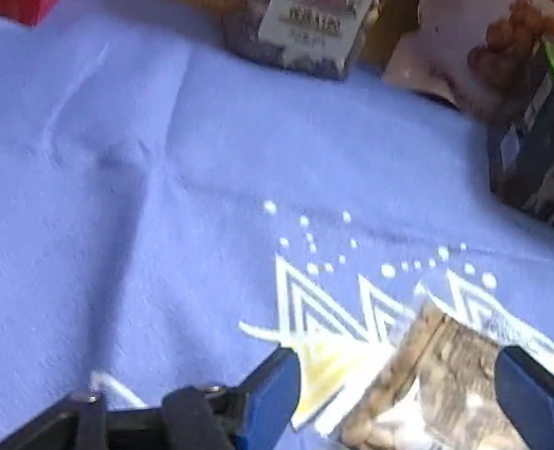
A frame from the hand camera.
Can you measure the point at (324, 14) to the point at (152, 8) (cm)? Approx. 12.2 centimeters
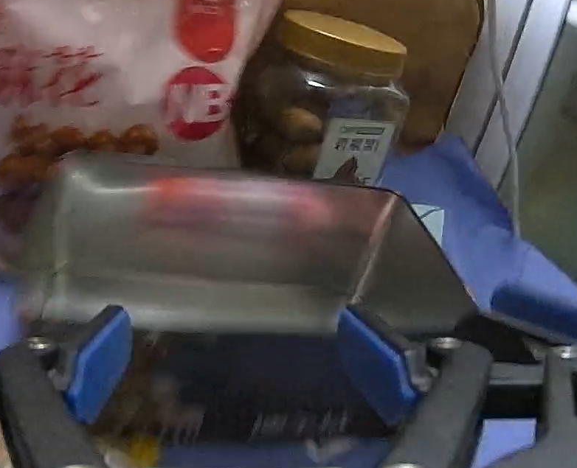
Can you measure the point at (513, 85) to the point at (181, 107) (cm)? Approx. 41.3 centimeters
